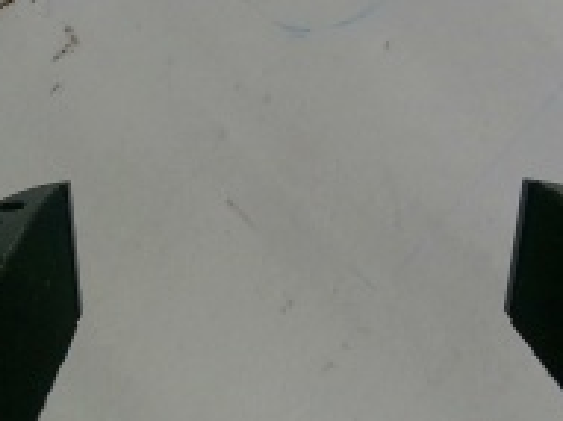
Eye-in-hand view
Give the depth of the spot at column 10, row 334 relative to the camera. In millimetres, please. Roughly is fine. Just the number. 76
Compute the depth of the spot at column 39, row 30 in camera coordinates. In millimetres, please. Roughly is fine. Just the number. 251
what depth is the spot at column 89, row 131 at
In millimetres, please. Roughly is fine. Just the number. 251
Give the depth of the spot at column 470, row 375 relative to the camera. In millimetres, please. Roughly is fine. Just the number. 249
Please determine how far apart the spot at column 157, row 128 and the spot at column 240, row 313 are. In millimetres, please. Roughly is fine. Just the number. 80
